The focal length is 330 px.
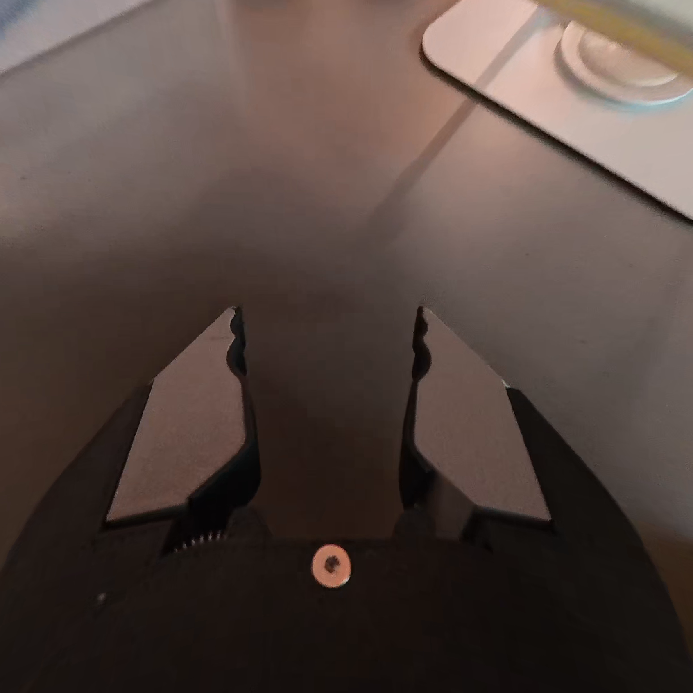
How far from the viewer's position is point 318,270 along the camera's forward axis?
17.3 cm

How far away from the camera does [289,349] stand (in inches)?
6.30

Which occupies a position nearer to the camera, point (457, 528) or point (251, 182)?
point (457, 528)

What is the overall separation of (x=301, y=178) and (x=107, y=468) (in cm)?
17.6

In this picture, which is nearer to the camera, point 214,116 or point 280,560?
point 280,560

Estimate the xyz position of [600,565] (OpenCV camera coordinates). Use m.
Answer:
(0.041, 0.036, 0.057)

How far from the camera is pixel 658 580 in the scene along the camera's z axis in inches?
2.19

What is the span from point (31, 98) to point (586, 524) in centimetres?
34.3

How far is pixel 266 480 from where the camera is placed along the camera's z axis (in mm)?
143

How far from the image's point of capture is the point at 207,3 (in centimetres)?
23.1

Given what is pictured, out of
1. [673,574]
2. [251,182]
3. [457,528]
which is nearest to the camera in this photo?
[457,528]

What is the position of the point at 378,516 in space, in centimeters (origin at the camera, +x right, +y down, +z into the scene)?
(1.3, 7.1, 14.1)

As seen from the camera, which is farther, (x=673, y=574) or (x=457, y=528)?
(x=673, y=574)

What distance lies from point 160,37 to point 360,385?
27.9 cm

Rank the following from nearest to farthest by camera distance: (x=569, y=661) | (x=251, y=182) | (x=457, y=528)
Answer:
(x=569, y=661)
(x=457, y=528)
(x=251, y=182)

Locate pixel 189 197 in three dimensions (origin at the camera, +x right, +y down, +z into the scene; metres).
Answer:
(-0.090, -0.085, 0.183)

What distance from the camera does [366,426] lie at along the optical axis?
0.151 metres

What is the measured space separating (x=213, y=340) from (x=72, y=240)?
0.451 feet

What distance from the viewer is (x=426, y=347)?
0.108 metres

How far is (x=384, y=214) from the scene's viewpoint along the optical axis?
18.5cm

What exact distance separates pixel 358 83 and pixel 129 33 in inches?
6.61

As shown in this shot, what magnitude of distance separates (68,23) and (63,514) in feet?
1.059

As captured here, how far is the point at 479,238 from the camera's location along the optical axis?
0.596ft
